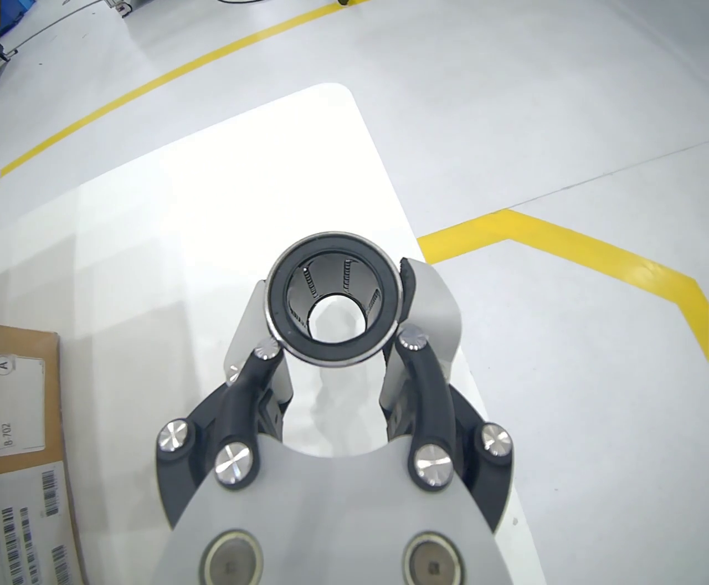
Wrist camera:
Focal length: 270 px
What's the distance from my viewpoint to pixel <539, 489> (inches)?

23.4 in

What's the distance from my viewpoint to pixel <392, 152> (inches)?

37.9 in

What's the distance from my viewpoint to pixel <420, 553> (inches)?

1.8 in

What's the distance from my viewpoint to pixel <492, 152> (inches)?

34.9 in

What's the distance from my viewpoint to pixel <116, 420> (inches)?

7.9 in

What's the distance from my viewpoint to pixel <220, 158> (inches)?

10.0 in

